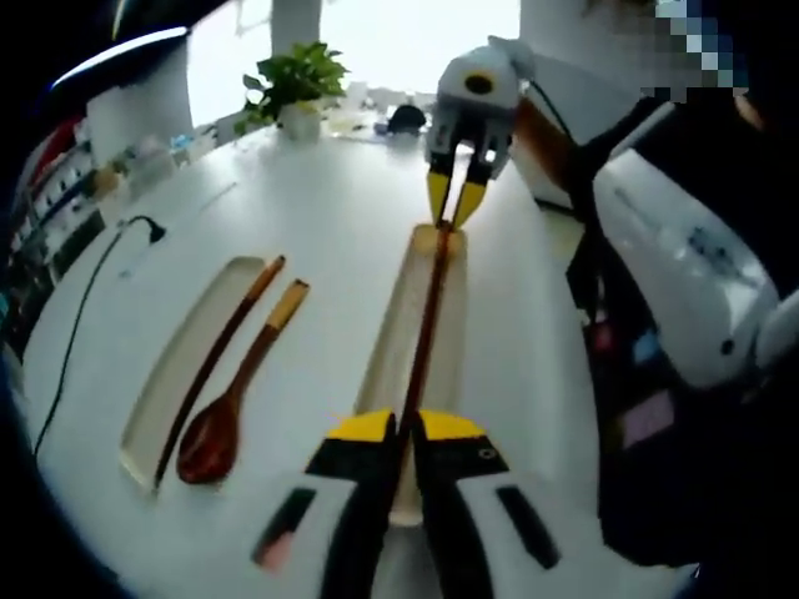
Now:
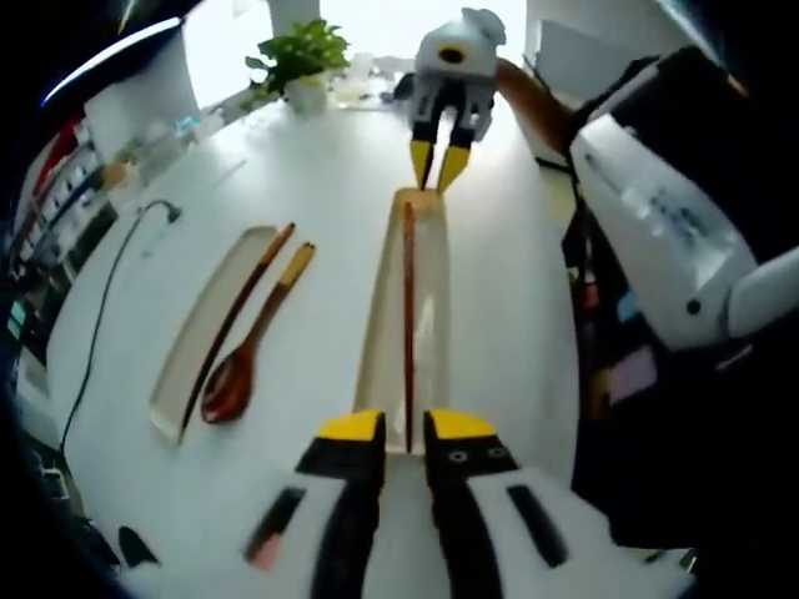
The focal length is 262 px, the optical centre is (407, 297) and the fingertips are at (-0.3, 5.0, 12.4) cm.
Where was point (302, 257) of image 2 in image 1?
[294, 297]
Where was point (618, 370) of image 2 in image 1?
[635, 413]
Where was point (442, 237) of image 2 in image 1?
[459, 278]
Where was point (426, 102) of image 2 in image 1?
[444, 134]
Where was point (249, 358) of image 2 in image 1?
[232, 412]
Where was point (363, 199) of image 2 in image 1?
[356, 234]
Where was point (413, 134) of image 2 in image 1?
[430, 166]
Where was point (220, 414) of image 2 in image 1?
[199, 475]
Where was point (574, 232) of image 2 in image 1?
[581, 271]
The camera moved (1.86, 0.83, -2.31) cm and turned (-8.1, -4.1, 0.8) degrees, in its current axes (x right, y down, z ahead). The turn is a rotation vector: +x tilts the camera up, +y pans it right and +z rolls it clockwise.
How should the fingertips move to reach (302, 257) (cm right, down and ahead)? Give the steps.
Match in image 1: (294, 297)
Lens distortion: small
Corrected for the turn = (294, 297) rotated by (8.1, 4.1, -0.8) degrees = (314, 262)
Shift in x = 314 - 302 = 12 px
Pixels from centre = 314 - 407 = -93 px
Depth = (focal length · move right - pixels from centre · move ahead) / shift = (262 · 1.86 - (-93) · (-2.31)) / 12 = (487.32 - 214.83) / 12 = 272.49 / 12 = 22.7 cm
Right of the camera ≈ -9.7 cm
Down from the camera ≈ -3.7 cm
From the fingertips = (right, down, depth) - fingertips = (-9.7, -3.7, 22.7) - (-0.3, 5.0, 12.4) = (-9.4, -8.7, 10.3) cm
If I closed now, would that point be between the fingertips? no
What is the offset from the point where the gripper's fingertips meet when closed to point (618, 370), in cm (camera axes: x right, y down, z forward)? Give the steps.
Match in image 1: (635, 413)
Lens distortion: too large to triangulate
Depth ≈ 13.2 cm
Right of the camera ≈ 14.6 cm
Down from the camera ≈ 5.0 cm
From the fingertips = (right, down, depth) - fingertips = (14.6, 5.0, 13.2) - (-0.3, 5.0, 12.4) = (14.9, 0.0, 0.8) cm
If I closed now, would that point be between the fingertips? no
